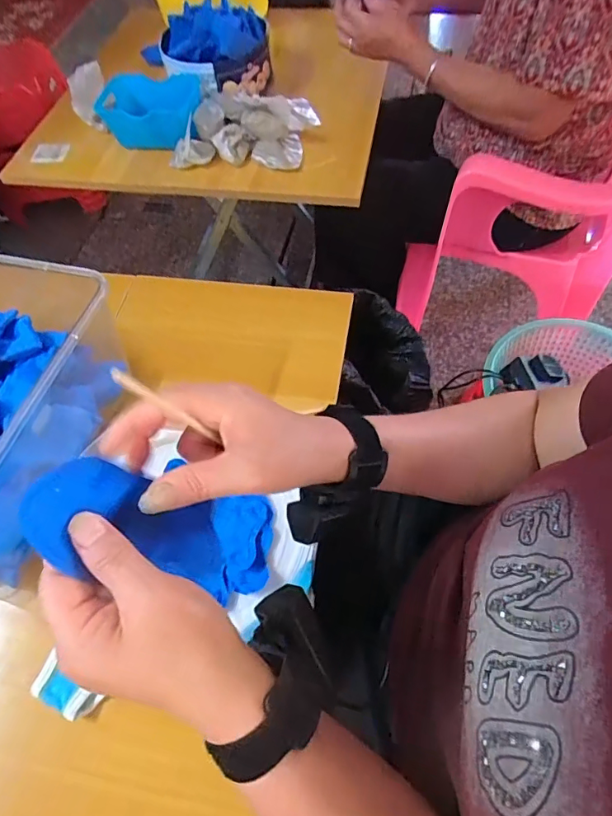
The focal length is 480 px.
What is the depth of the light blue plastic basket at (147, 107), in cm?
77.8
